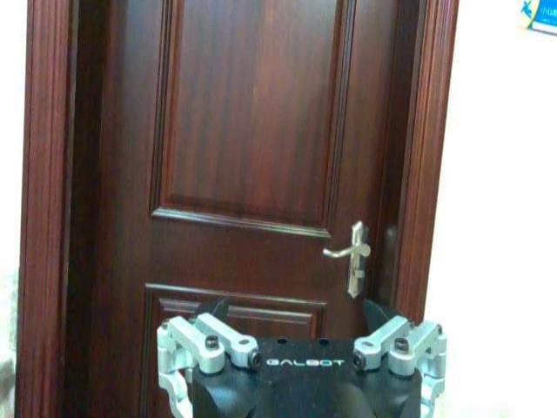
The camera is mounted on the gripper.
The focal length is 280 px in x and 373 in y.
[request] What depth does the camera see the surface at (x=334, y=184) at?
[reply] 71.0 cm.
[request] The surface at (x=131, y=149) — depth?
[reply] 64.6 cm.
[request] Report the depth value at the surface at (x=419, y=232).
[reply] 62.2 cm.
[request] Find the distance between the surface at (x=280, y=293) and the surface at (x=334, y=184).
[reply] 24.2 cm.
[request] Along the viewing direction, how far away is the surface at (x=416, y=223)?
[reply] 62.3 cm.
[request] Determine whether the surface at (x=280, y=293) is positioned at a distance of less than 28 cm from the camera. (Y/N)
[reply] N.
